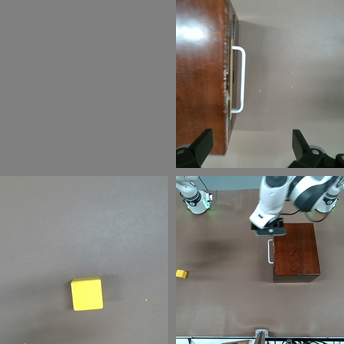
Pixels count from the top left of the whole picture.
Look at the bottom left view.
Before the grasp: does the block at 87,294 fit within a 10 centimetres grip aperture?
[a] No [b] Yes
[b]
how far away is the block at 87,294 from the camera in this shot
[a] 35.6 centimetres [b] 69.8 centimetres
[a]
